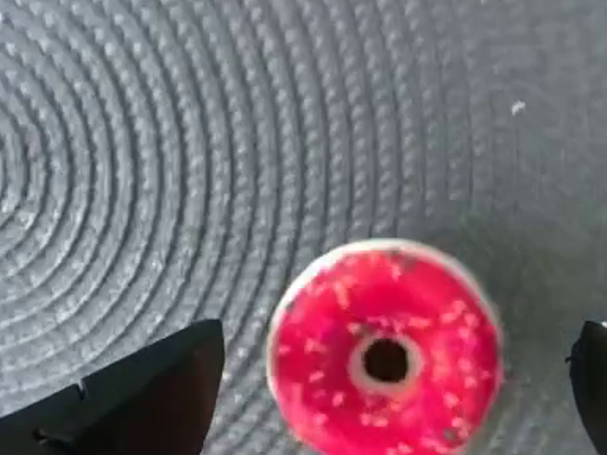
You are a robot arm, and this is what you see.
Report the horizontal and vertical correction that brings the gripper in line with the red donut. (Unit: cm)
left: 0.5 cm, then up: 0.5 cm
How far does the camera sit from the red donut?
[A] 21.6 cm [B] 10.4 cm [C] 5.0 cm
B
